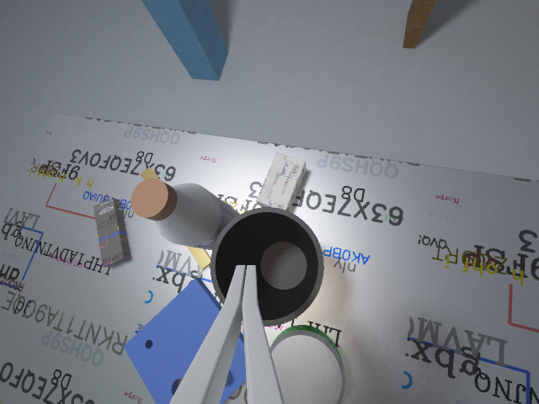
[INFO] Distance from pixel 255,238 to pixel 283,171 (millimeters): 97mm
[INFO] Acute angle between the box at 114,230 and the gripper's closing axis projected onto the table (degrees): 69 degrees
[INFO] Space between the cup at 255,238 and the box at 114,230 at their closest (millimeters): 182mm
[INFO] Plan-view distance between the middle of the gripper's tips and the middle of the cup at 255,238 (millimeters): 10mm
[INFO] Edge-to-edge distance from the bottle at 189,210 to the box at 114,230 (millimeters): 119mm
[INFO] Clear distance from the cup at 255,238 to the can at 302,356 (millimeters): 31mm
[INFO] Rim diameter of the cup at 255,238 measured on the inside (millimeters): 85mm
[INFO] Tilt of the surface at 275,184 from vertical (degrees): 90 degrees
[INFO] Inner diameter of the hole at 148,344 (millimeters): 10mm
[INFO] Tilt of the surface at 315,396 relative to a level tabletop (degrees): 0 degrees
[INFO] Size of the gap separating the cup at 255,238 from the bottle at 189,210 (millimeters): 14mm
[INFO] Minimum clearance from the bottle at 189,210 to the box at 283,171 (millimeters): 27mm
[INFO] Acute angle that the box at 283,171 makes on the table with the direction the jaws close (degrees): 68 degrees
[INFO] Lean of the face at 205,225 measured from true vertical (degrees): 24 degrees
